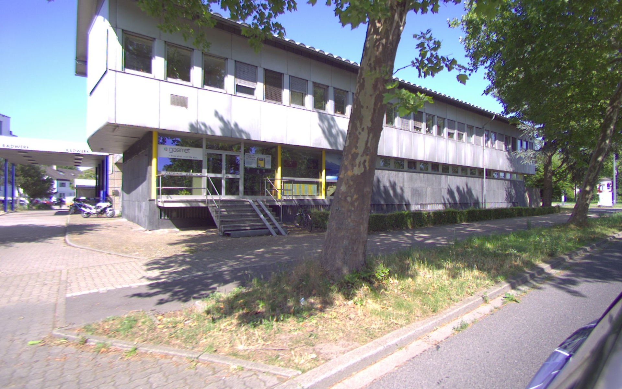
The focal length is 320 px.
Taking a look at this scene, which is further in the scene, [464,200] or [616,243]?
[464,200]

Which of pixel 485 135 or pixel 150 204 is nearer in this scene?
pixel 150 204

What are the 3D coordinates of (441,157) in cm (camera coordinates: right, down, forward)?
(1022, -243, 2445)

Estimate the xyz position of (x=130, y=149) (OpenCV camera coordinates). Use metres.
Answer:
(-9.45, -2.14, 17.19)

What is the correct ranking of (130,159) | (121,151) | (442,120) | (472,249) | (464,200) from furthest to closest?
(464,200), (442,120), (121,151), (130,159), (472,249)

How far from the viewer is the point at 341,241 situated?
1048 centimetres

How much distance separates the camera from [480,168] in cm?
2914

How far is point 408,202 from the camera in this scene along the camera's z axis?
22798 mm

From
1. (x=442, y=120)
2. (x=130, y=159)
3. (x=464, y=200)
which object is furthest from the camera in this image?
(x=464, y=200)

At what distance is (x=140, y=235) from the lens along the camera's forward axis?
1180cm

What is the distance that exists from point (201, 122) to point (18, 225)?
11.8 m

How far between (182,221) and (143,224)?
1.73 m

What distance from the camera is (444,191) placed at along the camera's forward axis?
25.6 meters

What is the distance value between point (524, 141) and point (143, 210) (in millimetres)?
36686

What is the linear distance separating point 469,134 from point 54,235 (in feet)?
94.5

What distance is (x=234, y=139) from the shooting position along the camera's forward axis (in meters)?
15.3

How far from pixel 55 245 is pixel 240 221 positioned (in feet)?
19.1

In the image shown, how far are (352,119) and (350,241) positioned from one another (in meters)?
6.71

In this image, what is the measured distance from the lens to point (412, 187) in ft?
76.1

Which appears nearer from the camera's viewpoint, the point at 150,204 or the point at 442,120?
the point at 150,204

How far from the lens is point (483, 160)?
28.5 metres

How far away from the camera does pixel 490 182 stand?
30302 mm

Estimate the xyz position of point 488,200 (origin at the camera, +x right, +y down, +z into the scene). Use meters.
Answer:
(16.89, 0.85, 29.94)
